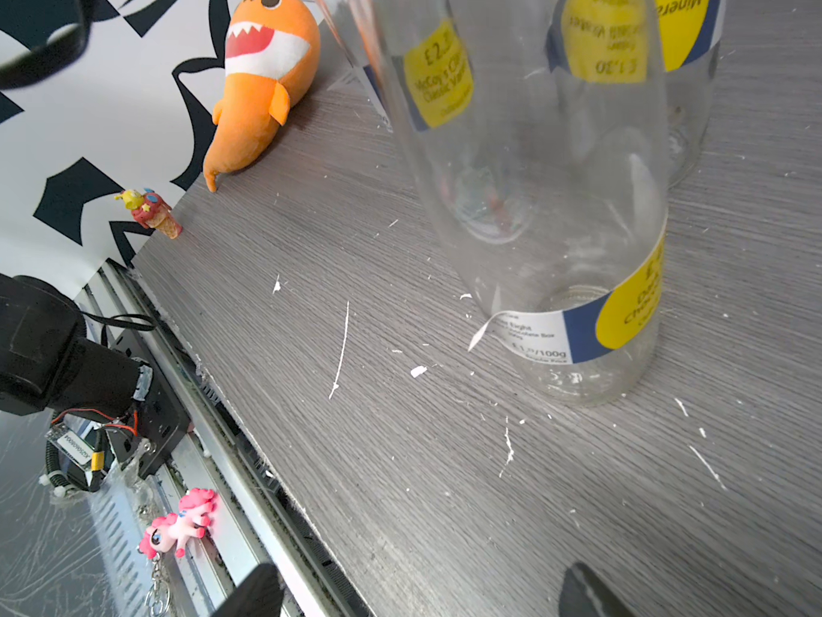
whats the distance gripper tips -> the yellow label near (629, 306)
Answer in inches. Roughly is fine. Just the number. -> 4
Shift needed to aim at the bottle near (685, 31), excluding any forward motion (inches)? Roughly is fine. Just the number. Count right and down as positive. -> [+4, -5]
